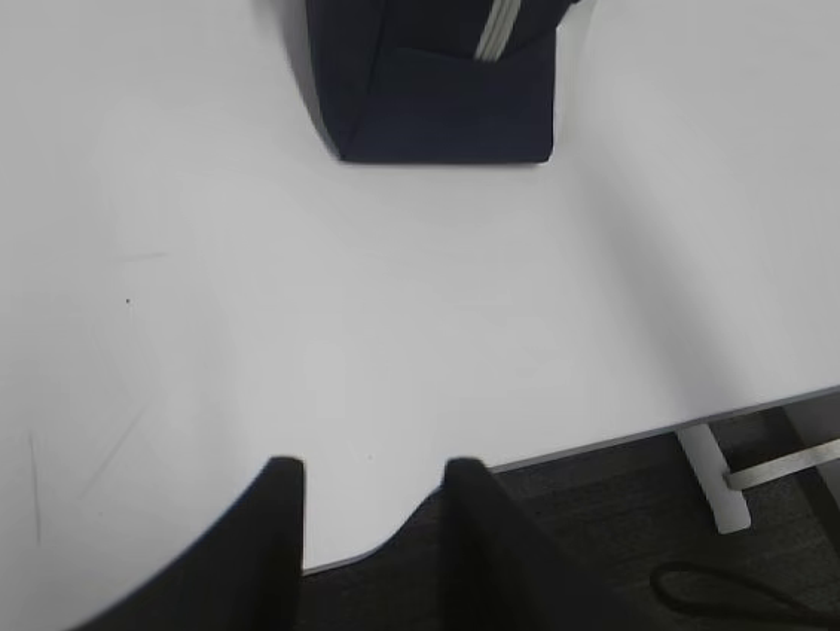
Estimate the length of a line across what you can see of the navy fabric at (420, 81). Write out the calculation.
True size ≈ 14.1 cm
Edges: (315, 81), (553, 81)
Size in pixels = 553 - 315 = 238 px
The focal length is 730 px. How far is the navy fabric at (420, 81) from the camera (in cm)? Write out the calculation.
Distance from the camera = focal length * true size / size in pixels = 730 * 14.1 / 238 = 43.2 cm
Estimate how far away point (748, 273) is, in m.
0.44
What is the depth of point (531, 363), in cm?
39.4
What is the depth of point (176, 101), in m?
0.45
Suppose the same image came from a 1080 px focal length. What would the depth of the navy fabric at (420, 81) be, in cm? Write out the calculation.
Distance from the camera = focal length * true size / size in pixels = 1080 * 14.1 / 238 = 64.0 cm
